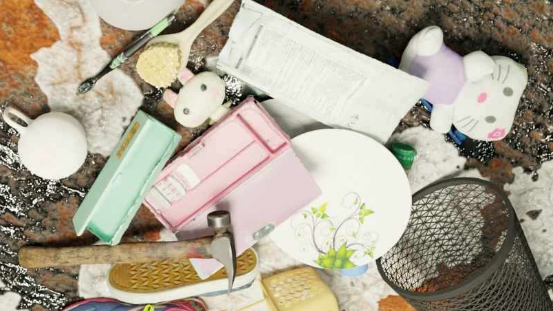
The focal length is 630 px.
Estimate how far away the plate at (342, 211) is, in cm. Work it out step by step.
Opposite edges: (273, 230), (405, 229)
Physical span across the view ≈ 19.8 cm
Span in the image = sqrt((405 - 273)^2 + (230 - 229)^2) = 132 px
Depth = focal length * physical span / span in the image = 630 * 19.8 / 132 = 94.5 cm
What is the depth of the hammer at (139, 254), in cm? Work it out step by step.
Opposite edges: (20, 248), (236, 274)
Physical span across the view ≈ 31.7 cm
Span in the image = sqrt((236 - 20)^2 + (274 - 248)^2) = 218 px
Depth = focal length * physical span / span in the image = 630 * 31.7 / 218 = 91.6 cm
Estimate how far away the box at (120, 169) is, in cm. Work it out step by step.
Opposite edges: (152, 116), (79, 235)
Physical span across the view ≈ 19.2 cm
Span in the image = sqrt((152 - 79)^2 + (235 - 116)^2) = 140 px
Depth = focal length * physical span / span in the image = 630 * 19.2 / 140 = 86.4 cm
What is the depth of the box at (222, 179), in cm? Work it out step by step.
Opposite edges: (170, 230), (288, 136)
Physical span across the view ≈ 21.9 cm
Span in the image = sqrt((288 - 170)^2 + (230 - 136)^2) = 151 px
Depth = focal length * physical span / span in the image = 630 * 21.9 / 151 = 91.4 cm
